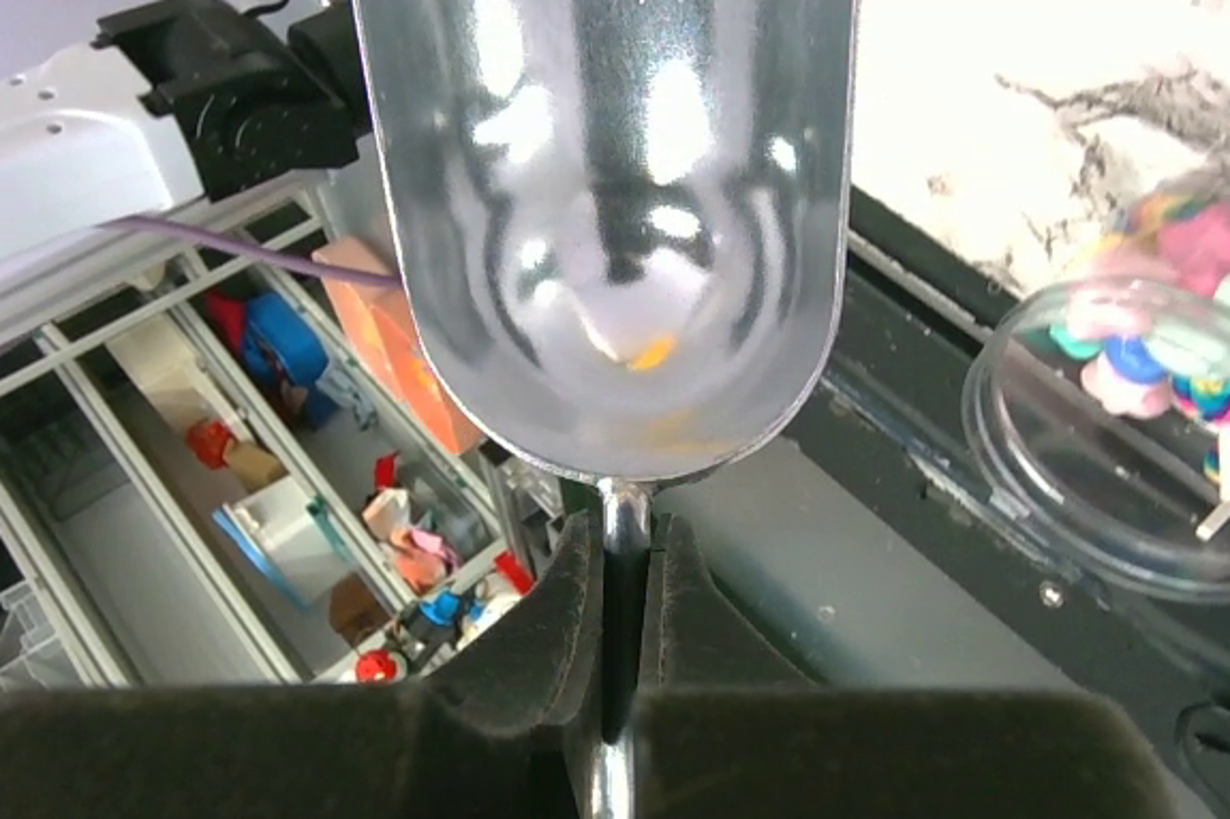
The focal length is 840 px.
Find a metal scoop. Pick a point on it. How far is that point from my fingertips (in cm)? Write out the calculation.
Where the fingertips would meet: pixel (638, 535), depth ≈ 14.9 cm
Metal scoop: pixel (612, 86), depth ≈ 10.5 cm
Ahead = object depth - fingertip depth = 10.5 - 14.9 = -4.4 cm
Right of the fingertips ≈ -0.1 cm
Down from the fingertips ≈ -6.2 cm
Total distance = sqrt(ahead^2 + right^2 + down^2) = sqrt((-4.4)^2 + (-0.1)^2 + (-6.2)^2) = 7.6 cm
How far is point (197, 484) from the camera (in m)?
2.372
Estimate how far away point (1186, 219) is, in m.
0.193
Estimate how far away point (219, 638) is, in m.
2.070
